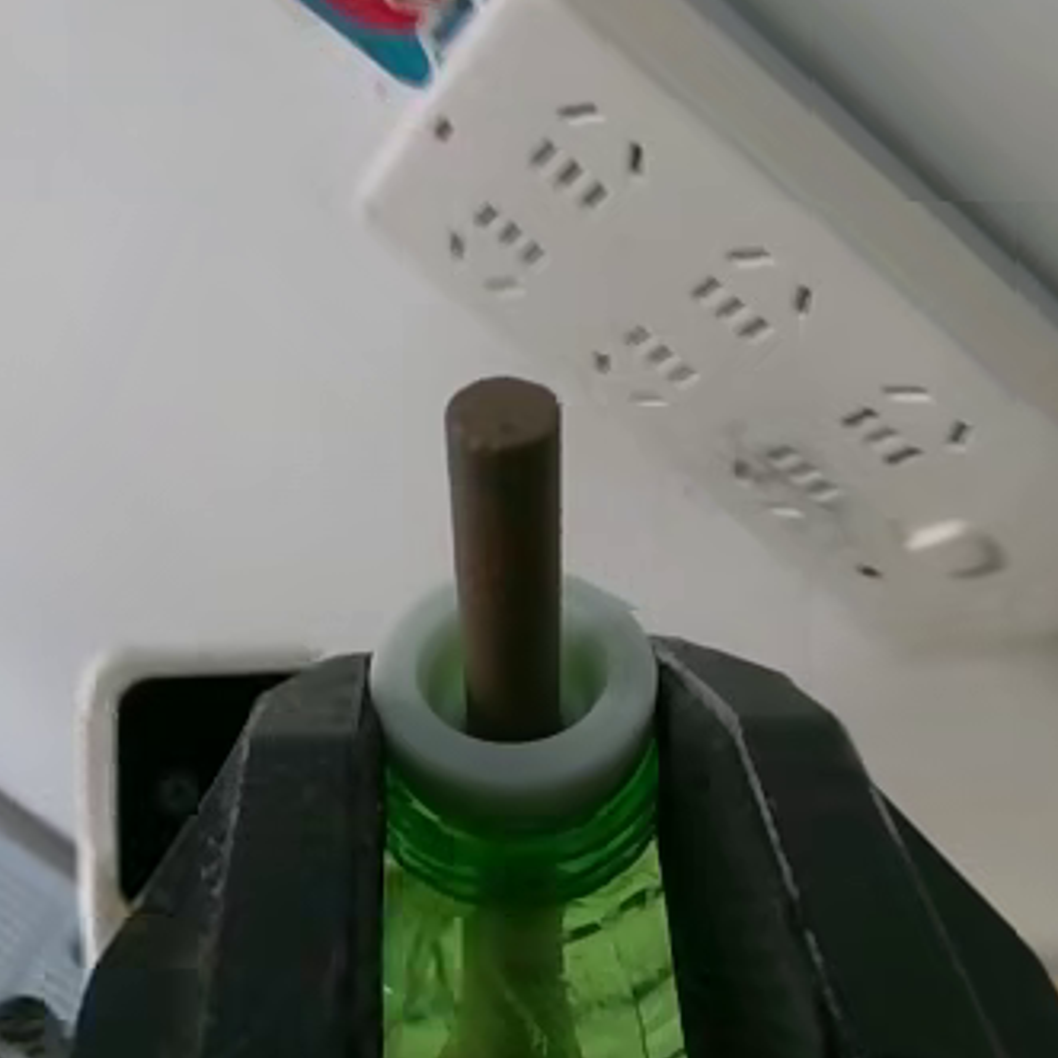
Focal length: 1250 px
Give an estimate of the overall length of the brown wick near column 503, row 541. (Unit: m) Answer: 0.025m.
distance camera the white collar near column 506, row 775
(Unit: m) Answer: 0.084m.
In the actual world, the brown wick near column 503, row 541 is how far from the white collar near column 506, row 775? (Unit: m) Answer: 0.016m.
